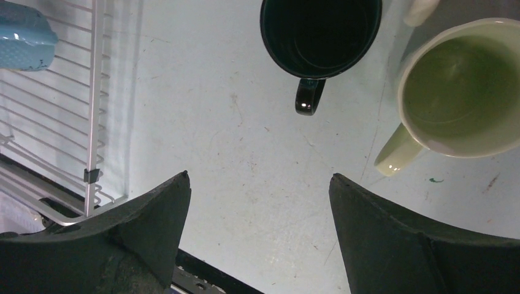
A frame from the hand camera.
| the black handle left-right offset | 0.041 m to the right |
| distance from fingertips to the dark green cup | 0.188 m |
| the black handle distance along gripper axis | 0.093 m |
